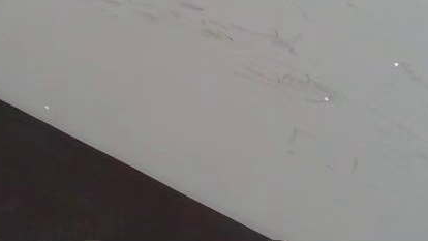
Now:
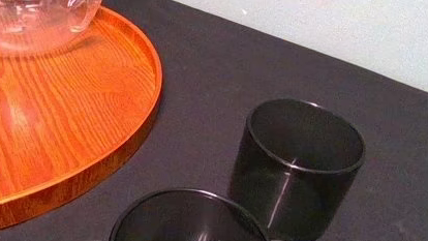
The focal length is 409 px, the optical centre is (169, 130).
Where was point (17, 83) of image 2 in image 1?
out of view
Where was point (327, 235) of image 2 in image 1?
out of view
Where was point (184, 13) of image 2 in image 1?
out of view
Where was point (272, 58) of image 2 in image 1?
[65, 165]
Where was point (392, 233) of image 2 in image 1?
out of view
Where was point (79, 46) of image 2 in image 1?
out of view
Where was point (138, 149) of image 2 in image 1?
out of view
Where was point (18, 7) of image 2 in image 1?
out of view
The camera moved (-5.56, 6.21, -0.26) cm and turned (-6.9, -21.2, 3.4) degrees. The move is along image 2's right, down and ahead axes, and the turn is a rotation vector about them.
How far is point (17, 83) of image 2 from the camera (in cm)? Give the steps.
In image 1: out of view, so can't triangulate
Estimated depth ~ 33.7 cm
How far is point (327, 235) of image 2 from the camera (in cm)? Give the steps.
In image 1: out of view, so can't triangulate
Estimated depth ~ 24.7 cm
